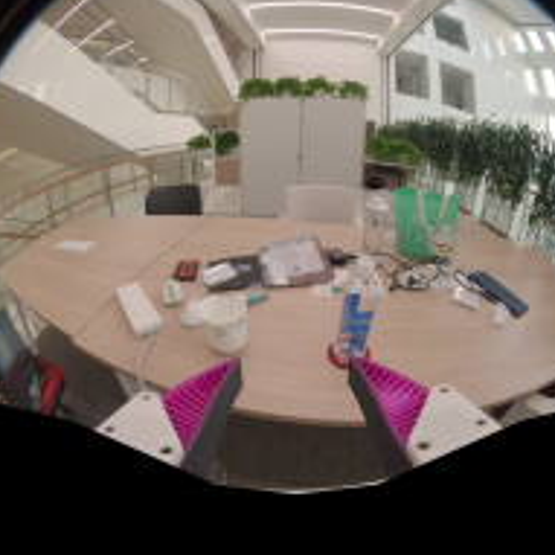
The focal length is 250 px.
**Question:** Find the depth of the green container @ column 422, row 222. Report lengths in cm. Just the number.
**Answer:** 80.8

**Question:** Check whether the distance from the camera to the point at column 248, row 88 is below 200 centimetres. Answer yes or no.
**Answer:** No

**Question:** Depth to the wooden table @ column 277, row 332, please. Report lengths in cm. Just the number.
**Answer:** 56.2

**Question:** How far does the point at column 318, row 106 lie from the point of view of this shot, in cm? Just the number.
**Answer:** 251.3

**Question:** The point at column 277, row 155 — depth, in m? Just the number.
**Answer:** 2.888

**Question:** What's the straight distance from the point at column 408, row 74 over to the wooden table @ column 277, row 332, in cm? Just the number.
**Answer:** 828.2

